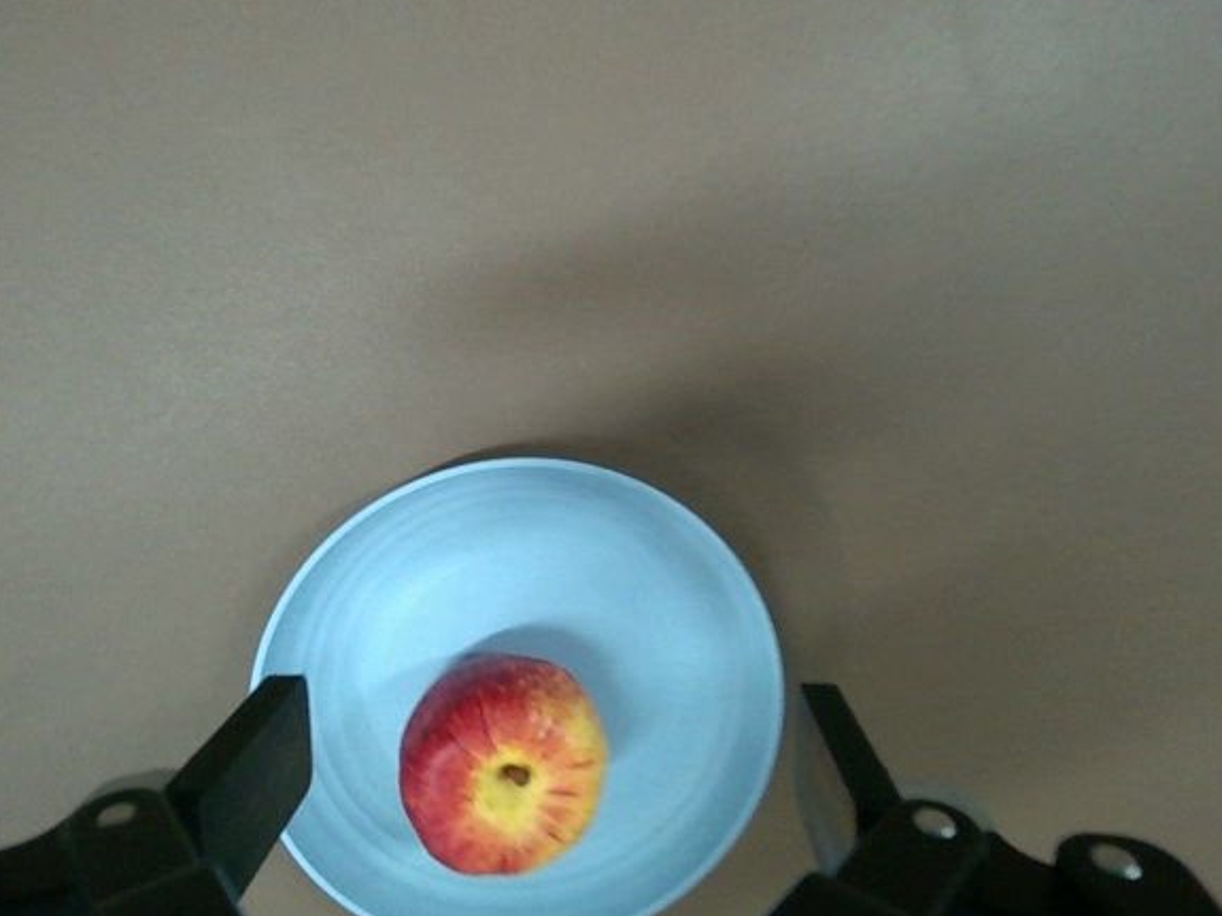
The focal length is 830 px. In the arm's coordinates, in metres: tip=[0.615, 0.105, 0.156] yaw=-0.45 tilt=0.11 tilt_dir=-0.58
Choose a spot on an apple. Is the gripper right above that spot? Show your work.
Apple: pixel (504, 764)
Going straight down, the gripper lands at: (534, 539)
Offset right in the image ~ -0.012 m
Offset up in the image ~ -0.062 m
Image right, in the arm's axes = (cos(yaw), sin(yaw)) = (cos(-0.45), sin(-0.45)) = (0.900, -0.435)
Image up, in the arm's axes = (-sin(yaw), cos(yaw)) = (0.435, 0.900)
Move = offset right * image right + offset up * image up = -0.012 * (0.900, -0.435) + (-0.062) * (0.435, 0.900) = (-0.038, -0.051) m
Target = tip + move = (0.615, 0.105) + (-0.038, -0.051) = (0.577, 0.054) m
Length of the move = sqrt((-0.038)**2 + (-0.051)**2) = 0.064 m
Lined up (within 0.02 m)? 0.064 >= 0.02, so no
